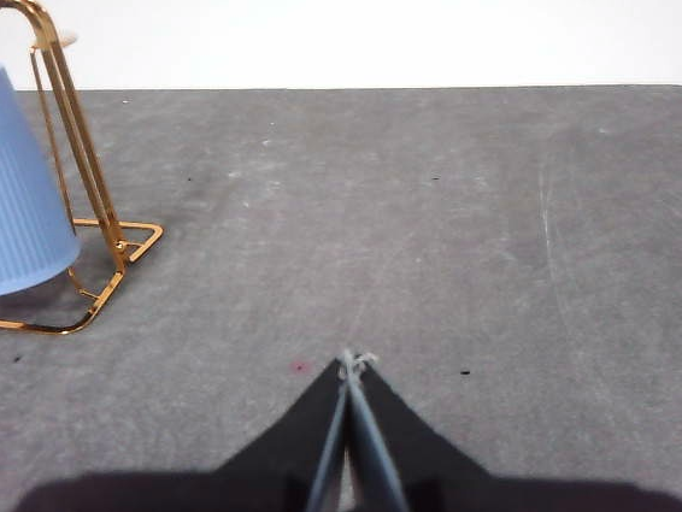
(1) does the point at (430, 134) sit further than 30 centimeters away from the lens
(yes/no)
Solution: Yes.
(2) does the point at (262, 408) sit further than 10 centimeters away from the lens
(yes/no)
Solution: Yes.
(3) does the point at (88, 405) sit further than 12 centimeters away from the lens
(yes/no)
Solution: Yes.
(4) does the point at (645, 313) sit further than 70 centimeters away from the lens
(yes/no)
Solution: No.
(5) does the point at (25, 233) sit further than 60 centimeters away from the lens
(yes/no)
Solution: No.
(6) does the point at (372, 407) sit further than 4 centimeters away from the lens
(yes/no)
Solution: Yes.
